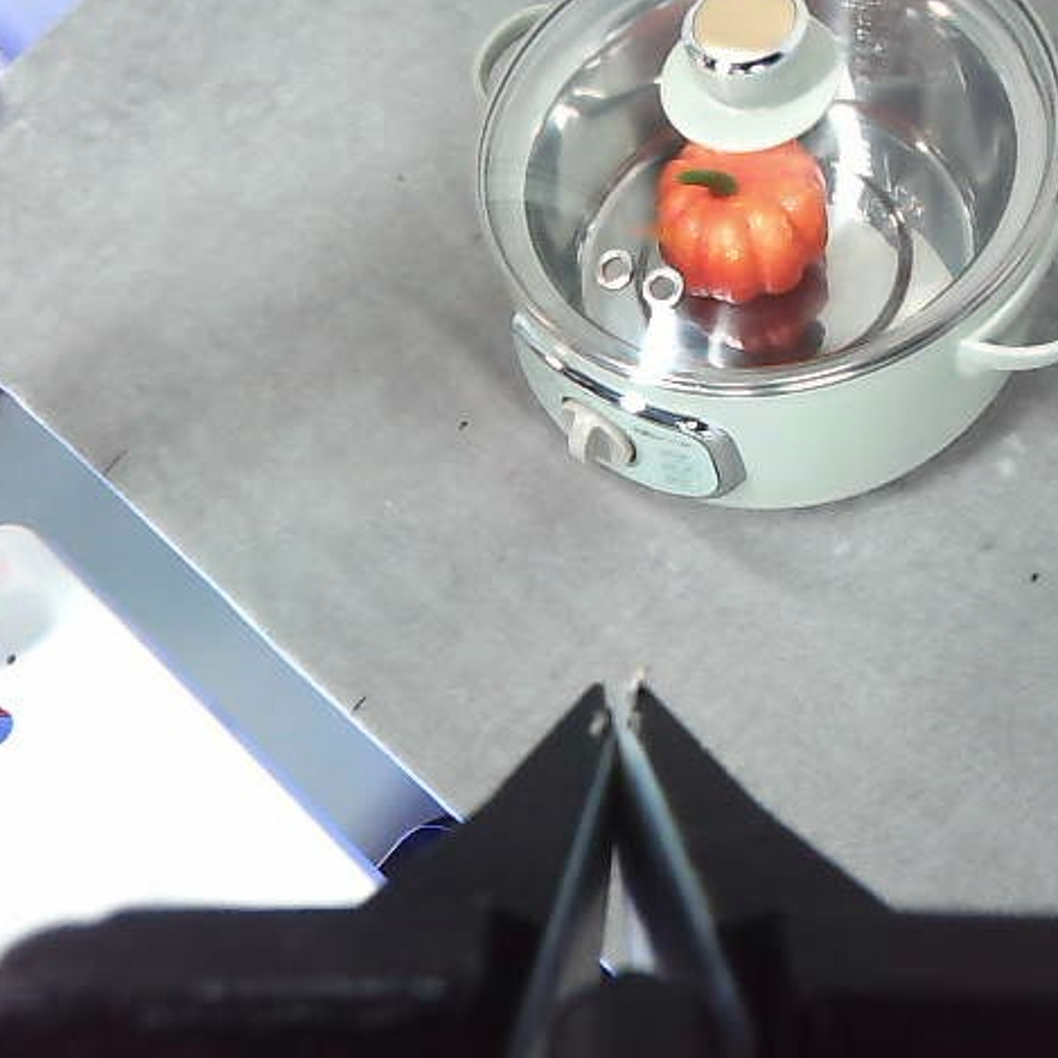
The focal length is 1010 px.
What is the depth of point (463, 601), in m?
0.521
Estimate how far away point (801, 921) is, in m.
0.058
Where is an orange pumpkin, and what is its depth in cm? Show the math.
Pixel: (743, 213)
Opposite edges: (660, 226), (827, 219)
Size in the image = sqrt((827 - 660)^2 + (226 - 219)^2) = 167 px
True size ≈ 7.5 cm
Depth = focal length * true size / size in the image = 1010 * 7.5 / 167 = 45.4 cm
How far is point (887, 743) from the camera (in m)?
0.456
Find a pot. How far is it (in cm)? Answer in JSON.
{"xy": [804, 398], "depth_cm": 38.5}
